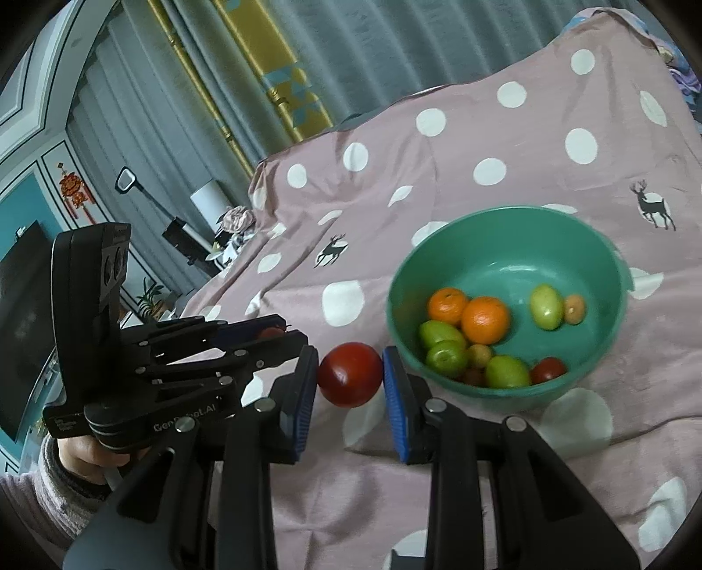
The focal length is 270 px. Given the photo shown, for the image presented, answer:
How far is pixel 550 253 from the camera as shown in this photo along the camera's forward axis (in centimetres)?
22.4

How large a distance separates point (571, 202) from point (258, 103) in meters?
1.202

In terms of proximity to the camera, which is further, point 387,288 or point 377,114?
point 377,114

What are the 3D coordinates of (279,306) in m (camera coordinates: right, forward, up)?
(-0.121, 0.432, -0.033)

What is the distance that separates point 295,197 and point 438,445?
0.752m

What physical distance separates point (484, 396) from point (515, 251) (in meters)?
0.189

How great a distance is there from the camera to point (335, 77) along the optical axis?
0.791m

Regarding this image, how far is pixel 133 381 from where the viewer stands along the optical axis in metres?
0.096

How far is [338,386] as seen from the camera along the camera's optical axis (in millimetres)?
109

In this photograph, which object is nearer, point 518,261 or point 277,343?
point 277,343

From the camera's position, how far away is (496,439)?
0.066 meters

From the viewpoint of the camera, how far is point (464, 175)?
467 millimetres

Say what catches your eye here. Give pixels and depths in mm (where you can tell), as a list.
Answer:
- ribbed sleeve (58,495)
- green bowl (505,219): 247 mm

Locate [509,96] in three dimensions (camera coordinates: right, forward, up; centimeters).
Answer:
(32.1, 37.6, 39.1)

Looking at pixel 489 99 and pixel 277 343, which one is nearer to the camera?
pixel 277 343

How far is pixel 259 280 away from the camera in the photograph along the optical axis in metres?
0.574

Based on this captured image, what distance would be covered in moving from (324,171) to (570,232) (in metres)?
0.595

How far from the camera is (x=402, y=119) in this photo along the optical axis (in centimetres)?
52.0
